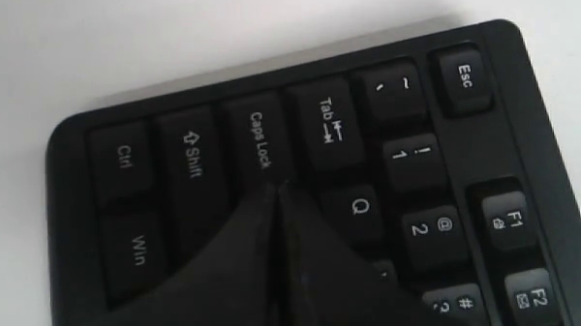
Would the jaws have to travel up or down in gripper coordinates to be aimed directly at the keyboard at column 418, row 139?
up
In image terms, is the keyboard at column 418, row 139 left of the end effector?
no
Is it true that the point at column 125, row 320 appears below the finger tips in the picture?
yes
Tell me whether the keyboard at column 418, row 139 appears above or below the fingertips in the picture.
above
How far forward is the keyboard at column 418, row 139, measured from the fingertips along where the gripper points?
16 mm
